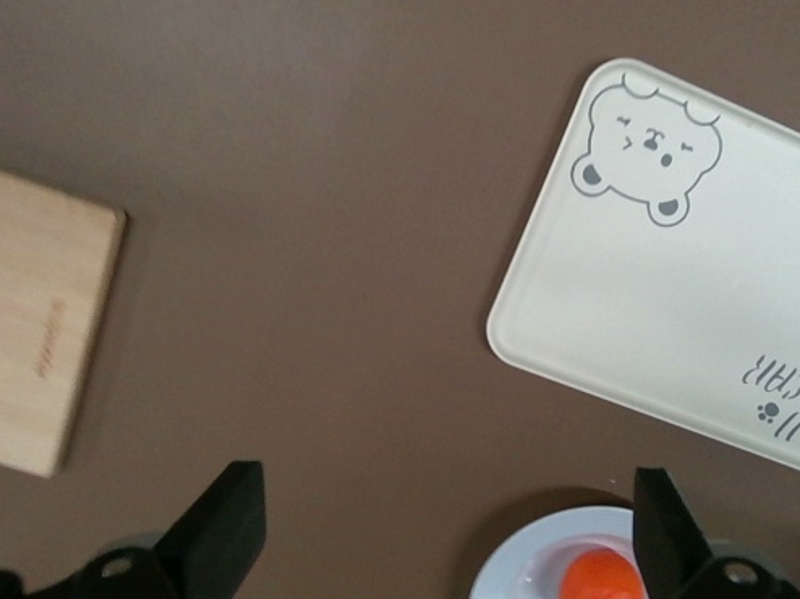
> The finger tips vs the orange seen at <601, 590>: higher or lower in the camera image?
In the camera image, the finger tips appear higher than the orange seen at <601, 590>.
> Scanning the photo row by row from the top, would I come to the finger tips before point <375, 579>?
Yes.
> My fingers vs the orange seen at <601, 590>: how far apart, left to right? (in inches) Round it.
Something like 4 in right.
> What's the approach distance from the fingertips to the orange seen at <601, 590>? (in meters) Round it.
Around 0.34 m forward.
